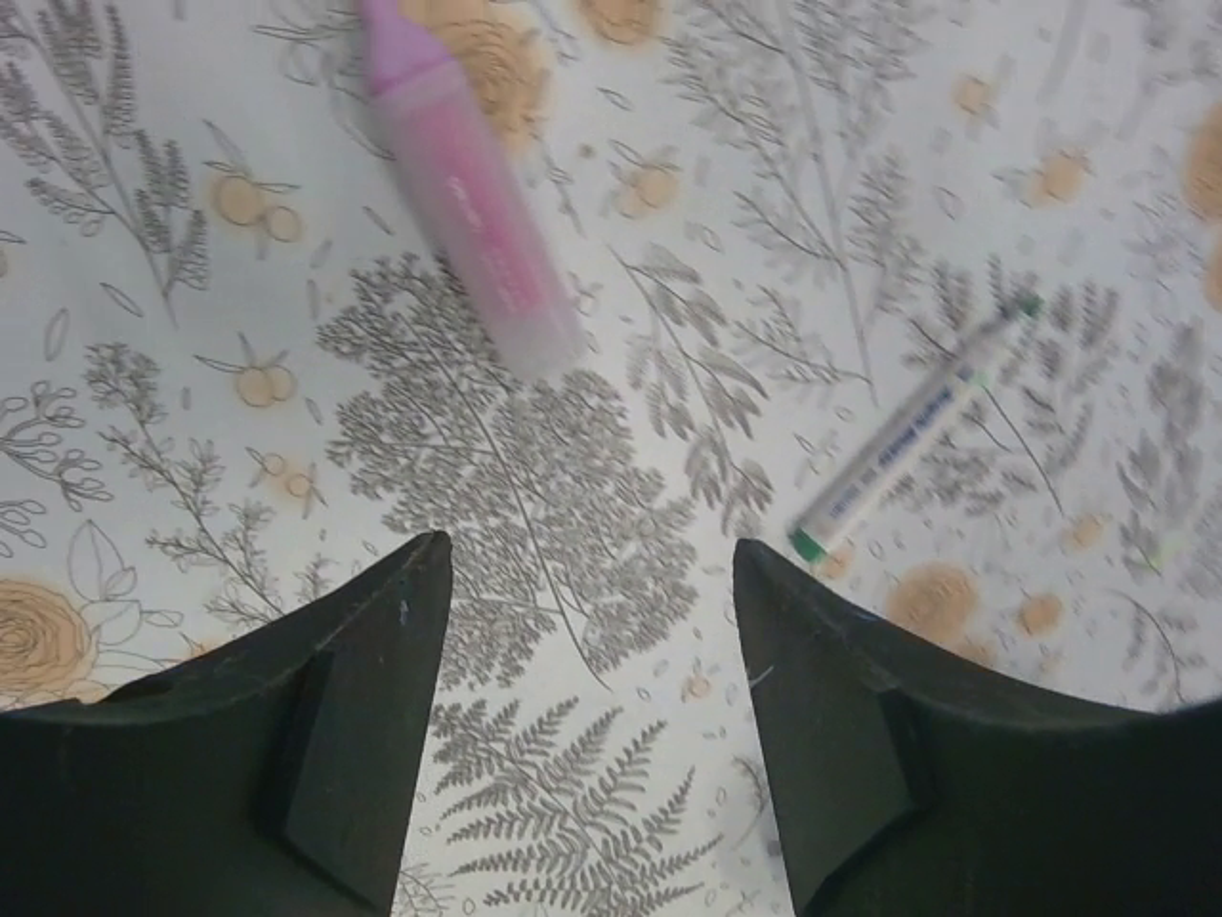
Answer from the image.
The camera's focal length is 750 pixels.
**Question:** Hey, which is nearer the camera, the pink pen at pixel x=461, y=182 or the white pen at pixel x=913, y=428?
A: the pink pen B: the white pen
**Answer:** A

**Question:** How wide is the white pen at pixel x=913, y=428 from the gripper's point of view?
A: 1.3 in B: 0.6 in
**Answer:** B

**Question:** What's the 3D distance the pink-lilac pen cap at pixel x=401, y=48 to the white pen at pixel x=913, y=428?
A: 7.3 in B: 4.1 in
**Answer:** A

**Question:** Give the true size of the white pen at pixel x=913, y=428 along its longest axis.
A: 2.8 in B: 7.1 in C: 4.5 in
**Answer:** C

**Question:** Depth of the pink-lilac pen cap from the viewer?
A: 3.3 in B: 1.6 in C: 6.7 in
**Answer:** C

